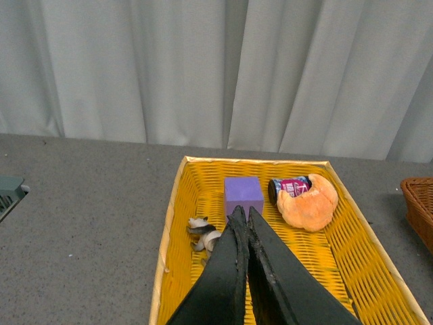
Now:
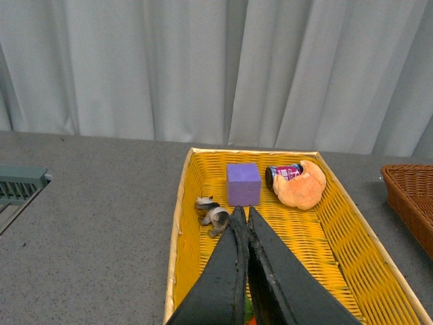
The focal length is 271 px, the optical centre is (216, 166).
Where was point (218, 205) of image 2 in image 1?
[213, 228]
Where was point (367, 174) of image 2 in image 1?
[381, 184]
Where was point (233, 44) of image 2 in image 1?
[232, 36]
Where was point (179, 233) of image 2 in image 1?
[165, 272]
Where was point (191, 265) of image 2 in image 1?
hidden
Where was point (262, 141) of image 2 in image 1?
[265, 144]
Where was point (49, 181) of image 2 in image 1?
[26, 192]
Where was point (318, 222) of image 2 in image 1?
[328, 246]
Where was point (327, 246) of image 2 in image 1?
[339, 278]
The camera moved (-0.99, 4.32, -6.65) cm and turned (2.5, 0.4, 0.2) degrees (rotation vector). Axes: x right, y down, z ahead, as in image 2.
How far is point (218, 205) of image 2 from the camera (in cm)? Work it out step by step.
In image 1: (213, 228)
Lens distortion: small
With the camera's turn undone = (213, 228) rotated by (-2.5, -0.4, -0.2) degrees = (211, 241)
Disparity in y = 241 − 205 = 36 px
Pixels from centre = 241 − 166 = 75 px
Depth = (focal length × move down − pixels from centre × move ahead) / disparity = (271 × 4.32 − 75 × (-6.65)) / 36 = (1170.72 − (-498.75)) / 36 = 1669.47 / 36 = 46.4 cm
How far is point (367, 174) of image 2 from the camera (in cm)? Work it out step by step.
In image 1: (381, 184)
Lens distortion: small
With the camera's turn undone = (381, 184) rotated by (-2.5, -0.4, -0.2) degrees = (379, 195)
Disparity in y = 195 − 174 = 21 px
Pixels from centre = 195 − 166 = 29 px
Depth = (focal length × move down − pixels from centre × move ahead) / disparity = (271 × 4.32 − 29 × (-6.65)) / 21 = (1170.72 − (-192.85)) / 21 = 1363.57 / 21 = 64.9 cm
